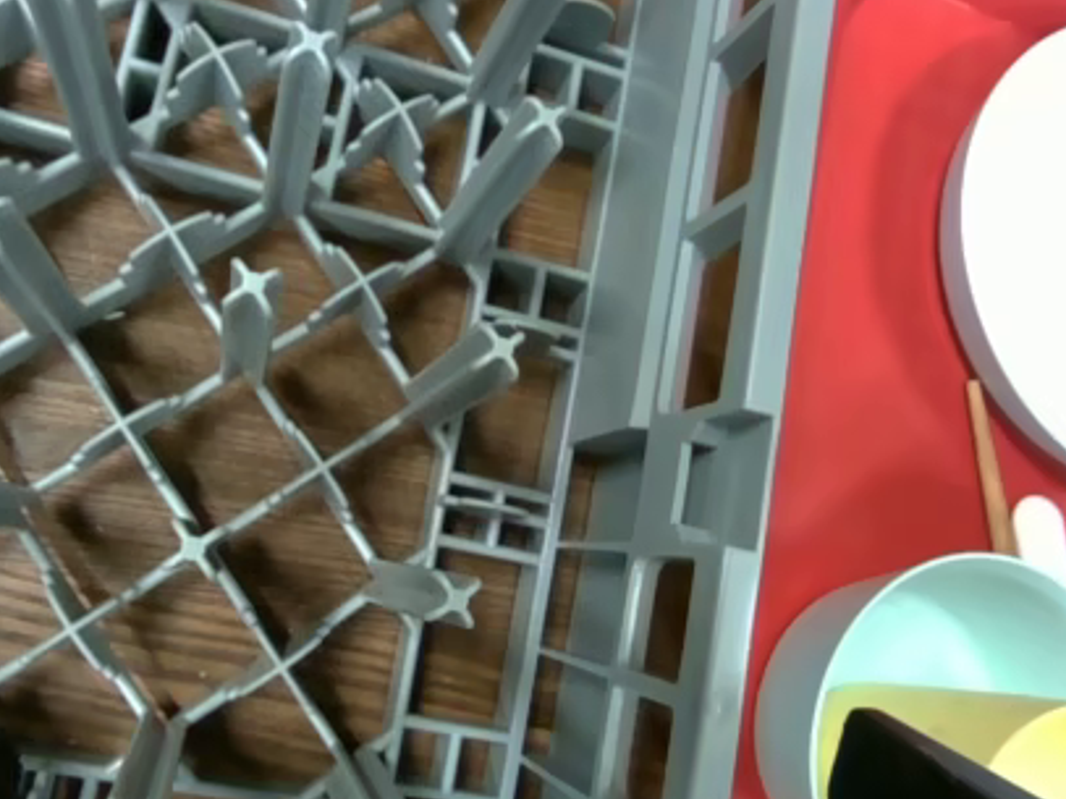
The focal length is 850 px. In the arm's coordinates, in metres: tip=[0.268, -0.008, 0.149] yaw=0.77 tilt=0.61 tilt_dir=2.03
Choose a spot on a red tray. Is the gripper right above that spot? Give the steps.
Red tray: pixel (876, 472)
Where the gripper would land: (314, 639)
Gap right in the picture ≈ 0.198 m
Gap up in the picture ≈ 0.052 m
Picture right, in the arm's axes = (cos(yaw), sin(yaw)) = (cos(0.77), sin(0.77)) = (0.718, 0.696)
Picture up, in the arm's axes = (-sin(yaw), cos(yaw)) = (-0.696, 0.718)
Move = gap right × picture right + gap up × picture up = 0.198 × (0.718, 0.696) + 0.052 × (-0.696, 0.718) = (0.106, 0.175) m
Target = tip + move = (0.268, -0.008) + (0.106, 0.175) = (0.374, 0.167) m
Length of the move = √(0.106² + 0.175²) = 0.205 m
Lined up (within 0.02 m)? 0.205 ≥ 0.02, so no
